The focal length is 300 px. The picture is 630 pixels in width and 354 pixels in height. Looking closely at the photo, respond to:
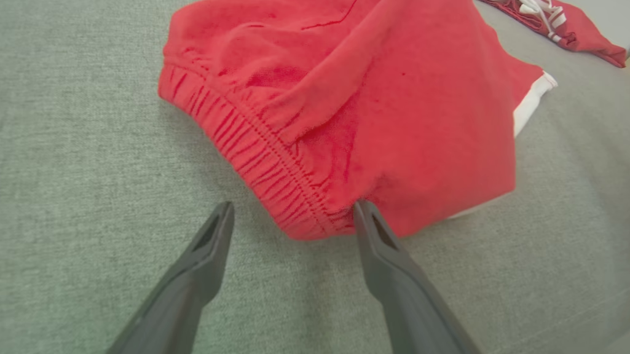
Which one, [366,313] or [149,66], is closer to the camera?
[366,313]

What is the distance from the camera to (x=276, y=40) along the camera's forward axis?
0.471 ft

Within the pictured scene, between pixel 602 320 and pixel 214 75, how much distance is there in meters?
0.266

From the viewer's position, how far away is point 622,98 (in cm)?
36.1

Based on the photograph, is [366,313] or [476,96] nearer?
[366,313]

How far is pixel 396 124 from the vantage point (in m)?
0.140

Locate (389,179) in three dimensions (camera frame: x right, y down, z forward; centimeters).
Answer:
(3.2, 0.1, 13.1)

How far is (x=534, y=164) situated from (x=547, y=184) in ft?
0.054

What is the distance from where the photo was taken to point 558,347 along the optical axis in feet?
0.556

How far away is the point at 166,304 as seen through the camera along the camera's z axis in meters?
0.064

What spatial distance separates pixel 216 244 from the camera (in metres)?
0.085

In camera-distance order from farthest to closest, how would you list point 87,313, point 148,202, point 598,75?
point 598,75
point 148,202
point 87,313

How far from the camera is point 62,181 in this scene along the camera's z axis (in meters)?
0.112

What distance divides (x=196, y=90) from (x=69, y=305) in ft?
0.307

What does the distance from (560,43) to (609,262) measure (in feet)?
1.092

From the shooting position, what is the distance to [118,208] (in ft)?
0.374

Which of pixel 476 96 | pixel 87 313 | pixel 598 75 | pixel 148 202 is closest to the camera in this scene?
pixel 87 313

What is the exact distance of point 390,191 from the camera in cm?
13.3

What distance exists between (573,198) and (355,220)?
196 mm

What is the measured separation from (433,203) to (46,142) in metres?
0.174

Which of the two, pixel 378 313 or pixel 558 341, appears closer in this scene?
pixel 378 313

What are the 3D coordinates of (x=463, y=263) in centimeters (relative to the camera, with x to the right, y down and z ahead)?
(8.0, 4.7, 16.2)

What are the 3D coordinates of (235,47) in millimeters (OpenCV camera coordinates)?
(-34, -56, 130)
